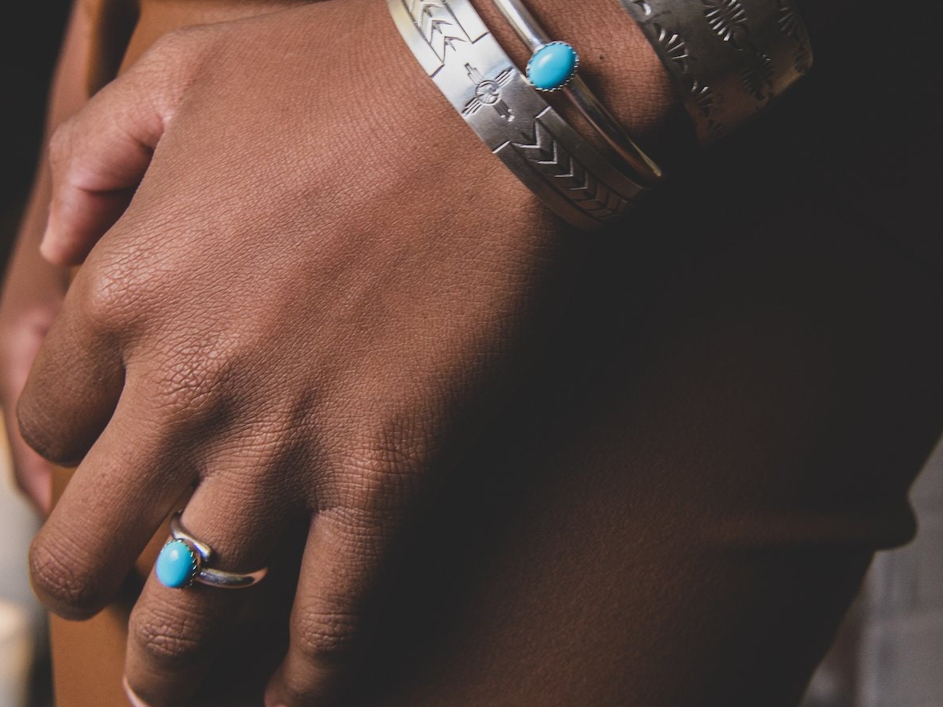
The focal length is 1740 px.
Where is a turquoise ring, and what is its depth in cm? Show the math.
Location: (196, 563)
Edges: (160, 551), (254, 584)
Span in the image = sqrt((254 - 160)**2 + (584 - 551)**2) = 100 px
Actual span ~ 1.9 cm
Distance from the camera = focal length * actual span / span in the image = 1740 * 1.9 / 100 = 33.1 cm
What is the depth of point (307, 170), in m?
0.33
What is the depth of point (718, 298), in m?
0.37
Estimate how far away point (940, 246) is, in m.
0.37
